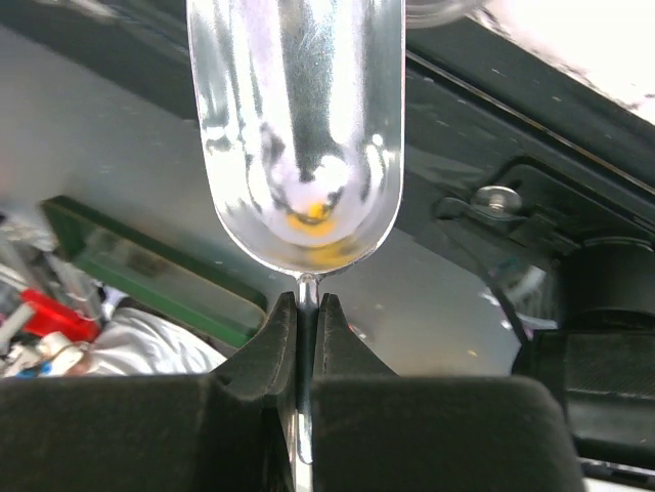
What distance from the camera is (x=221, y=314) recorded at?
60.7 cm

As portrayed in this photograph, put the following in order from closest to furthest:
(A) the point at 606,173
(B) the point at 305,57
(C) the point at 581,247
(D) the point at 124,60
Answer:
(B) the point at 305,57 < (A) the point at 606,173 < (C) the point at 581,247 < (D) the point at 124,60

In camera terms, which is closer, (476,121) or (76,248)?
(476,121)

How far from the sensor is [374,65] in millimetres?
103

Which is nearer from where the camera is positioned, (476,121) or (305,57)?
(305,57)

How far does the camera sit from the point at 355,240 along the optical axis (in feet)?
0.390

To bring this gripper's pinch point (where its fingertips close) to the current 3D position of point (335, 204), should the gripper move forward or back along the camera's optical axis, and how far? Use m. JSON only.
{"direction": "back", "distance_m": 0.032}

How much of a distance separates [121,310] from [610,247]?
3.109 feet

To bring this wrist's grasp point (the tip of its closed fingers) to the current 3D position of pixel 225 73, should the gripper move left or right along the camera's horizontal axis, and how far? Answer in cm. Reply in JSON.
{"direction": "left", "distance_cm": 2.2}

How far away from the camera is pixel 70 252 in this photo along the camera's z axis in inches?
23.44

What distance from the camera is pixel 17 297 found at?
1701 mm

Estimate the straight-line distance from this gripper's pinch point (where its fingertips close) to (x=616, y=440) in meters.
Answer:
0.149

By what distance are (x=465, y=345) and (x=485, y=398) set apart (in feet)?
1.411

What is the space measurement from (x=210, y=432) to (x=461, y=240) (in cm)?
29.3

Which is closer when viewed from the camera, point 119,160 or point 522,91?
point 522,91

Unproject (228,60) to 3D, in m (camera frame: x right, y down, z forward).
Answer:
(-0.027, -0.049, 0.105)

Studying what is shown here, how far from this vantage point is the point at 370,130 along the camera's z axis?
0.110m

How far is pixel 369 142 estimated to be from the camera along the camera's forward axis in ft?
0.365

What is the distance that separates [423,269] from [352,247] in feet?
0.821

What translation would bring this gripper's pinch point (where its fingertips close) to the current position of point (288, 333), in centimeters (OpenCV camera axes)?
(-0.5, 0.2, -4.8)

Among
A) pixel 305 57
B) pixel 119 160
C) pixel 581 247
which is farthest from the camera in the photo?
pixel 119 160

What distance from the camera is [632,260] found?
0.779 ft

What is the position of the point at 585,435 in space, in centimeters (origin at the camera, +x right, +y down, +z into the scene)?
(11.6, 8.5, 18.1)

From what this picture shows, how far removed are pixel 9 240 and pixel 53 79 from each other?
439 millimetres

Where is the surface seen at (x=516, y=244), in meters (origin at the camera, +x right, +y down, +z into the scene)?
(0.136, -0.003, 0.293)

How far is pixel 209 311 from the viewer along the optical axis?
0.613m
